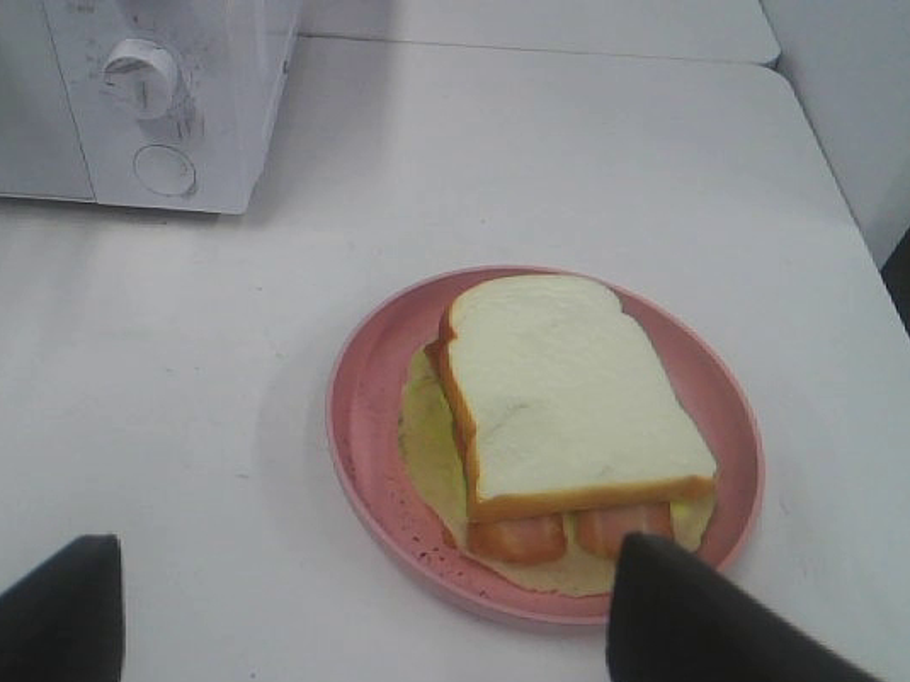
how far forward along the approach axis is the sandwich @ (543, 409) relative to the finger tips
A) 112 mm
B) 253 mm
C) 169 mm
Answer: B
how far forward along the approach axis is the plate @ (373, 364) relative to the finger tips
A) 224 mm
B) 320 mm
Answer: B
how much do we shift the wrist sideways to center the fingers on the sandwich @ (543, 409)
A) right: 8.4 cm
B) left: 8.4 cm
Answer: A
